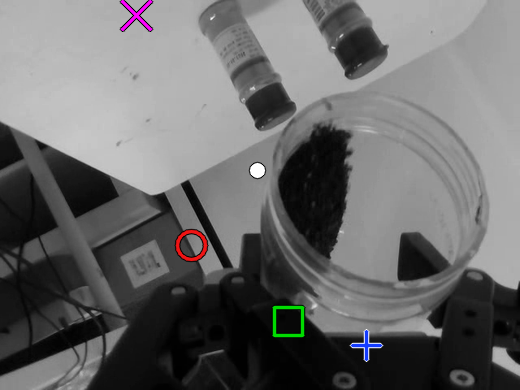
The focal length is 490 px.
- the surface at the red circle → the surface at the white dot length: 23.9 cm
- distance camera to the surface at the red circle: 115.4 cm
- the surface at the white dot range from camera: 111.7 cm
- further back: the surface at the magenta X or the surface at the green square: the surface at the magenta X
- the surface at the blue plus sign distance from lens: 11.4 cm
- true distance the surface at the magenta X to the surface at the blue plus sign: 30.9 cm
